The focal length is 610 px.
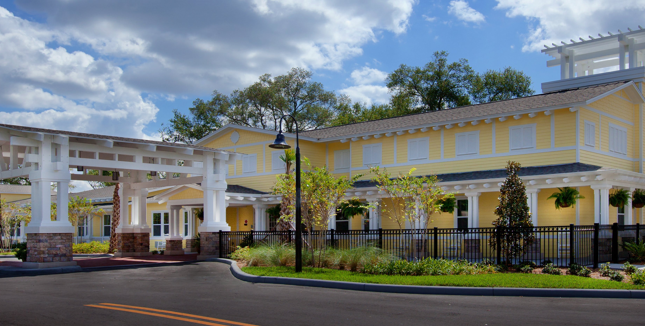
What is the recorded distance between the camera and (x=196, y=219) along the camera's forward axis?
37830 millimetres

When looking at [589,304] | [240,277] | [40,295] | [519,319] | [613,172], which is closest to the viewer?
[519,319]

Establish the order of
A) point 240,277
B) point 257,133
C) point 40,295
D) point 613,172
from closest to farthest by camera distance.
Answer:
1. point 40,295
2. point 240,277
3. point 613,172
4. point 257,133

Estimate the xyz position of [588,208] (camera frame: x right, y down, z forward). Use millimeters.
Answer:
(10467, 1788, 23699)

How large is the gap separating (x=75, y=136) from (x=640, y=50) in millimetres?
26595

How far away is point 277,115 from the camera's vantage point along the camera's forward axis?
5595 cm

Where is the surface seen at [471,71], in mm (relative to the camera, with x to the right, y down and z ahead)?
(13162, -8076, 53115)

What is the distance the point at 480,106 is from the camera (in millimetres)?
29490

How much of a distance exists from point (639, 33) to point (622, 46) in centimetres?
96

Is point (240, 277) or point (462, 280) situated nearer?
point (462, 280)

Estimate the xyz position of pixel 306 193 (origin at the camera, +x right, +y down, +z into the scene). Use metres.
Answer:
(-0.51, 1.00, 20.22)

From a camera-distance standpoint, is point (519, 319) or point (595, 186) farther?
point (595, 186)

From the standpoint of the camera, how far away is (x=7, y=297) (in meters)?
13.6

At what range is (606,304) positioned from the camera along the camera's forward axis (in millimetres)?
11258

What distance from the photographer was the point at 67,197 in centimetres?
2174

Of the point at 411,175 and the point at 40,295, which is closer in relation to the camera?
the point at 40,295

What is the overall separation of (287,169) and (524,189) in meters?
13.3

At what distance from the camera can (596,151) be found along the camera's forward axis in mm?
24724

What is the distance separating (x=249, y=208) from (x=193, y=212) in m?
4.20

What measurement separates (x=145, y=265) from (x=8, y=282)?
6242 millimetres

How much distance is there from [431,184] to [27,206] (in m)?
36.2

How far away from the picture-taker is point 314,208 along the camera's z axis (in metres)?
20.6

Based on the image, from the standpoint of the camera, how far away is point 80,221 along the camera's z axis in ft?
166
